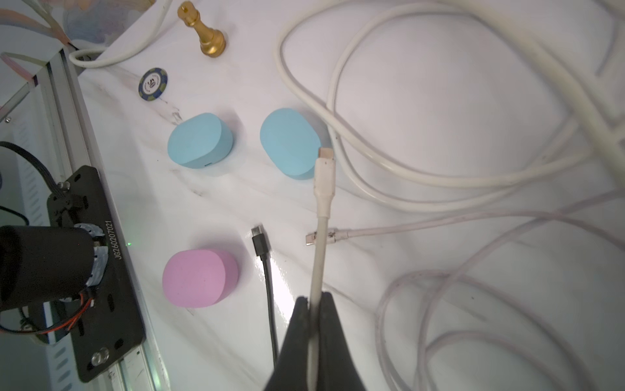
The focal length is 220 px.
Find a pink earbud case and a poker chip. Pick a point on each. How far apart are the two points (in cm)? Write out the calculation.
Pink earbud case: at (200, 277), depth ≈ 16.8 cm
Poker chip: at (152, 84), depth ≈ 25.9 cm
Difference across the image ≈ 20.4 cm
Depth difference = 25.9 - 16.8 = 9.1 cm
Distance = √(difference across the image² + depth difference²) = √(20.4² + 9.1²) = 22.3 cm
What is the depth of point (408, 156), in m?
0.168
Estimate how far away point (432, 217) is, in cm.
15.5
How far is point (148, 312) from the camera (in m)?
0.201
